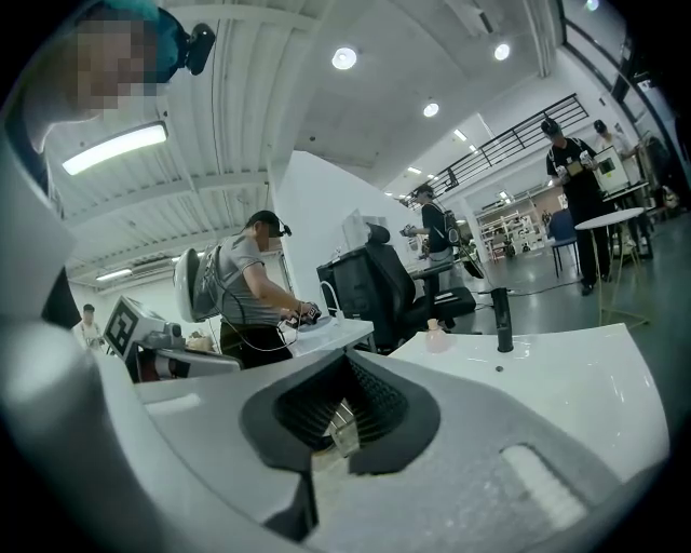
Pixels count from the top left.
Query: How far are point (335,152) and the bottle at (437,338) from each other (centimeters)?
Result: about 636.5 cm
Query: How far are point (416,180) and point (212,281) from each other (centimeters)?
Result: about 736.3 cm
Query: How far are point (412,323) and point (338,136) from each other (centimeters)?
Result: about 576.9 cm
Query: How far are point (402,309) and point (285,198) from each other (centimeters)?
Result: about 160.1 cm
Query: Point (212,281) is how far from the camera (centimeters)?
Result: about 63.4 cm
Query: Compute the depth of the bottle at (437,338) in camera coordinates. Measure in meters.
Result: about 0.468 m
